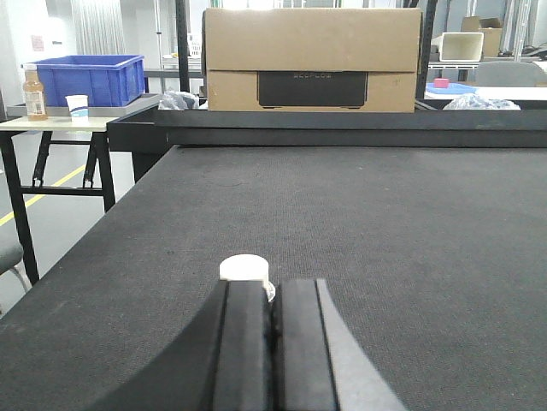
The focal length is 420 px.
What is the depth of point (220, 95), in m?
0.920
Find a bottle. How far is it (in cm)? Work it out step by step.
Location: (34, 93)
Opposite edges: (30, 63), (37, 120)
Apparent size = √((37 - 30)² + (120 - 63)²) = 57 px
Physical size ≈ 17.4 cm
Depth = focal length · physical size / apparent size = 420 · 17.4 / 57 = 128.2 cm
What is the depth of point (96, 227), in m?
0.559
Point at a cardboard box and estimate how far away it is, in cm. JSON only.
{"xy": [312, 60], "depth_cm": 89.1}
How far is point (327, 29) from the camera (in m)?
0.875
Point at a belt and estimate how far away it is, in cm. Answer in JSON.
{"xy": [385, 223], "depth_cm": 55.6}
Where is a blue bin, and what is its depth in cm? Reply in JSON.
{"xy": [86, 79], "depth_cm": 133.2}
